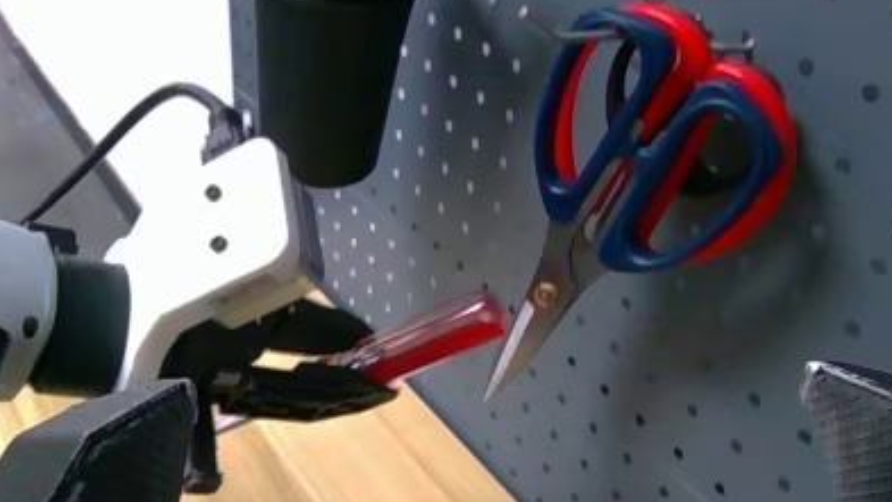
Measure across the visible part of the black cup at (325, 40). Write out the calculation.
Actual size ≈ 6.5 cm
Opposite edges: (257, 46), (402, 34)
Apparent size = √((402 − 257)² + (46 − 34)²) = 145 px
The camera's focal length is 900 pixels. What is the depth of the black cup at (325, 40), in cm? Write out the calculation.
Distance from the camera = focal length × actual size / apparent size = 900 × 6.5 / 145 = 40.3 cm
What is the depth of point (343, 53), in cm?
38.6
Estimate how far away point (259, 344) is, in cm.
33.2
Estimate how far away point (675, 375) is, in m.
0.369
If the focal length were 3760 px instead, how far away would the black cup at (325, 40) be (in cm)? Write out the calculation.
Distance from the camera = focal length × actual size / apparent size = 3760 × 6.5 / 145 = 168.6 cm
